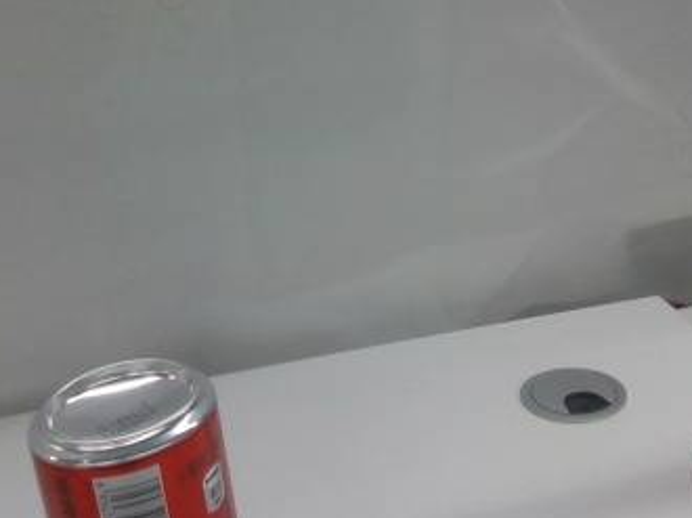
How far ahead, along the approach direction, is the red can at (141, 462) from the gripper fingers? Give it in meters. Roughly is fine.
Roughly 0.12 m ahead of the tips.
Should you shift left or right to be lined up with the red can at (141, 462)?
Left, as far as I can tell.
